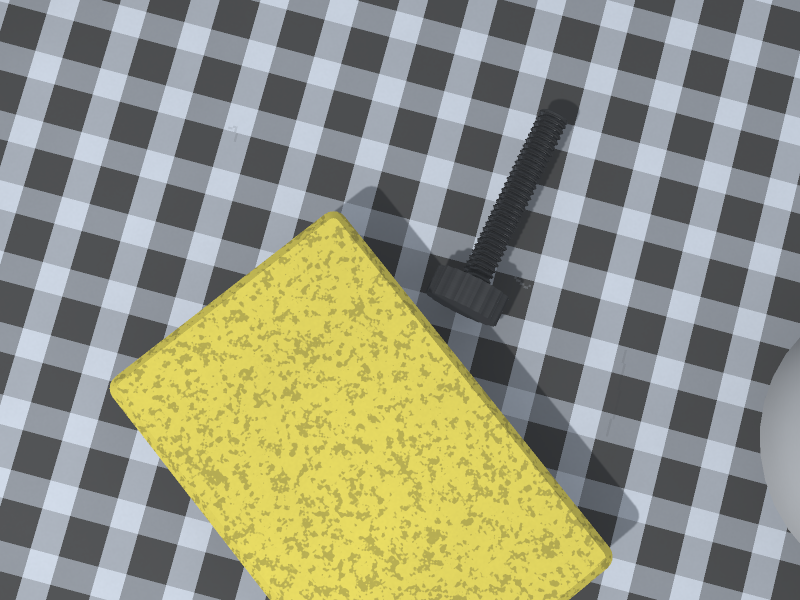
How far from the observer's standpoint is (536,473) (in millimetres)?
354

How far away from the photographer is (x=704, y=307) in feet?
1.267

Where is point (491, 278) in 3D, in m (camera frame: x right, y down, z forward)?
(0.023, -0.005, 0.376)

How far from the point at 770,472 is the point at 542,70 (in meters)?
0.116

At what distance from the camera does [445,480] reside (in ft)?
1.158

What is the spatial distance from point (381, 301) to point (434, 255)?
0.110ft

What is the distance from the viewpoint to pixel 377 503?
35.2 cm

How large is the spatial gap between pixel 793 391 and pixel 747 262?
4.3cm

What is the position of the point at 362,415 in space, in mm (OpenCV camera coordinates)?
(-9, 27, 354)

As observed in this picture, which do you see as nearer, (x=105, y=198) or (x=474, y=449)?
(x=474, y=449)

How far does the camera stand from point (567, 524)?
0.353m

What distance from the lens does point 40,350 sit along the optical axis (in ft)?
1.249

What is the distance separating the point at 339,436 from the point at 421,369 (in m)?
0.025

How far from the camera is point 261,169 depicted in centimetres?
38.8

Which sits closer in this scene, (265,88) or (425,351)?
(425,351)

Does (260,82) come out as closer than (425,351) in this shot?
No

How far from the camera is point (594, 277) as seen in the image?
1.268 feet
